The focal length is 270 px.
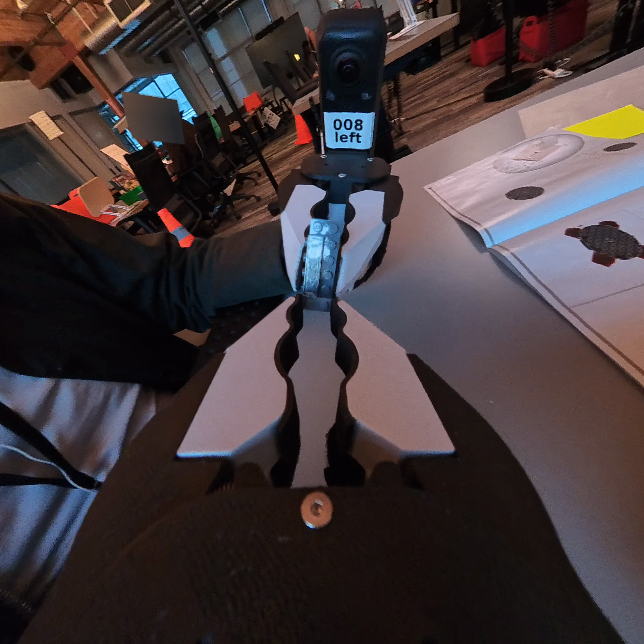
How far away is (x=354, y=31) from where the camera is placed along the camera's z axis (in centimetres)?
16.5

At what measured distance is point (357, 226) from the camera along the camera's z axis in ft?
0.553

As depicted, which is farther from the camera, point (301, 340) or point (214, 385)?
point (301, 340)

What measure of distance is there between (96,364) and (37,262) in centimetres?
12.2

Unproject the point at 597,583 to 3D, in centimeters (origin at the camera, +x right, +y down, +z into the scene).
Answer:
(11.8, 11.2, 11.5)

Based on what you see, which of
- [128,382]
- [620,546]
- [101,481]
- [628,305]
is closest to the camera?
[620,546]

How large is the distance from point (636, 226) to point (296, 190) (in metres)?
0.271

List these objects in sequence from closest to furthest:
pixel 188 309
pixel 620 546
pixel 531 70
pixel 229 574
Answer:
pixel 229 574 < pixel 620 546 < pixel 188 309 < pixel 531 70

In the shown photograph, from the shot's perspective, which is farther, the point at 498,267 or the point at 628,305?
the point at 498,267

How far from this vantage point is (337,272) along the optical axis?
0.148m

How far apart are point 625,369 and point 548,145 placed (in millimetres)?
333

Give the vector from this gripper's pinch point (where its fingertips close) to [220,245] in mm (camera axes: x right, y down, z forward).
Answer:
(-134, -88, 207)

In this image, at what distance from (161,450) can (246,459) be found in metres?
0.020

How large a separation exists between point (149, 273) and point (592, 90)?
67.9 cm

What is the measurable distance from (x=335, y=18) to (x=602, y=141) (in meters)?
0.337

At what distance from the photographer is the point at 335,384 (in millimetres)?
240

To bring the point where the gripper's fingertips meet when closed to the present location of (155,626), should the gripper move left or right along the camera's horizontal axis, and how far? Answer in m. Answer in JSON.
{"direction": "left", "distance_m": 0.022}

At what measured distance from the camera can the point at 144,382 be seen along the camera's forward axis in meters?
0.360

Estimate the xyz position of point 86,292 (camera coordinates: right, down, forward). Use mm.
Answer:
(-276, -34, 316)

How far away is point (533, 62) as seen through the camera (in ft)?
8.566

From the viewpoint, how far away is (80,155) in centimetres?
496.4

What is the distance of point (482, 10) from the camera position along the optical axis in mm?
3077

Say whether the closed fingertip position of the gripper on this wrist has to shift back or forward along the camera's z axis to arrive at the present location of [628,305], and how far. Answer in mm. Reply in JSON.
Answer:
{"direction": "forward", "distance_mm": 28}

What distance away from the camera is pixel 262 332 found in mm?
106

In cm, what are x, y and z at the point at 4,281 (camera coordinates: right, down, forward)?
(-30.6, -3.9, 26.1)

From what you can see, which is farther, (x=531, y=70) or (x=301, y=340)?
(x=531, y=70)

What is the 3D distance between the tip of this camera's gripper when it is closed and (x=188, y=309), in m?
0.315
